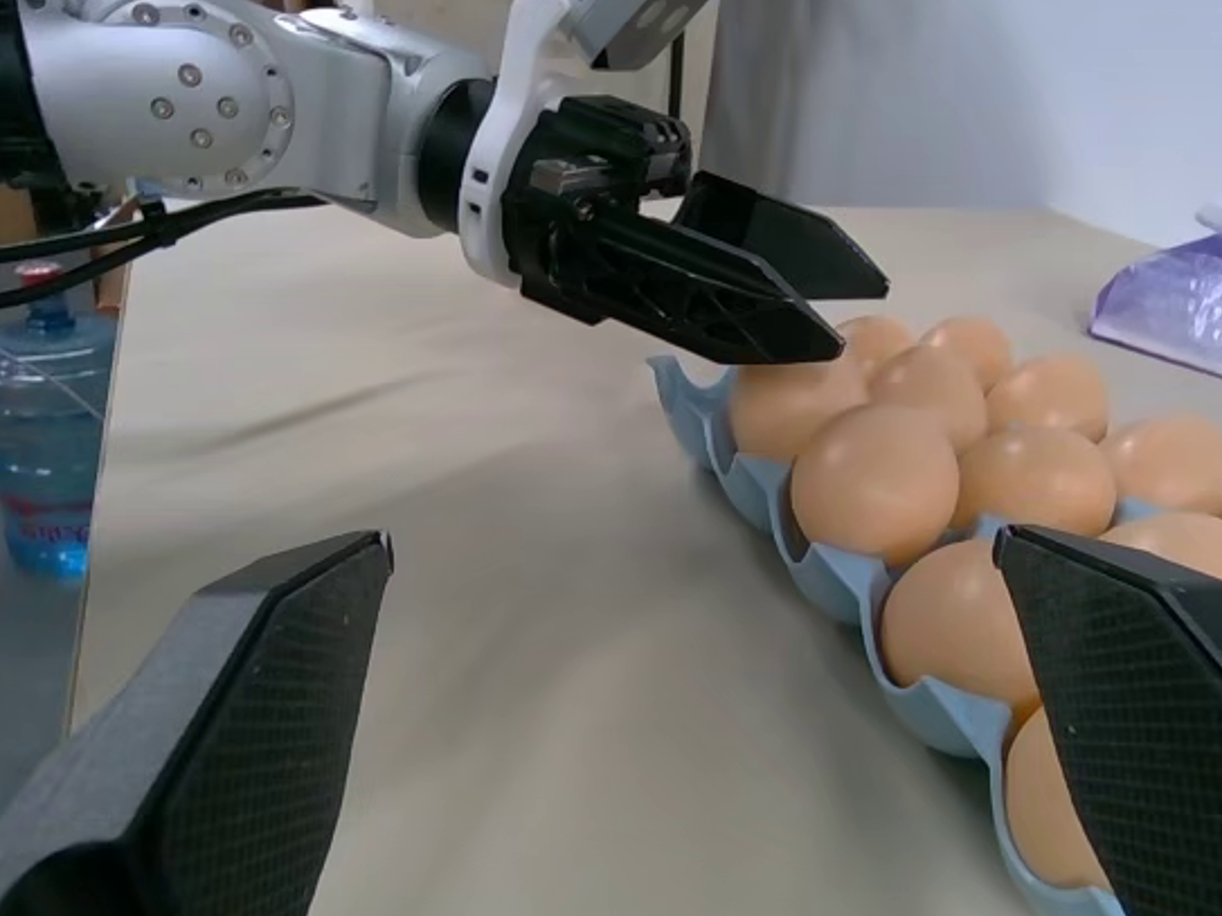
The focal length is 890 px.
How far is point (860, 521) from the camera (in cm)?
21.6
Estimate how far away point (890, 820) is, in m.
0.18
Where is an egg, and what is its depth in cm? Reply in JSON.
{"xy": [874, 480], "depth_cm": 21.7}
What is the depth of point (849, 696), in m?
0.22
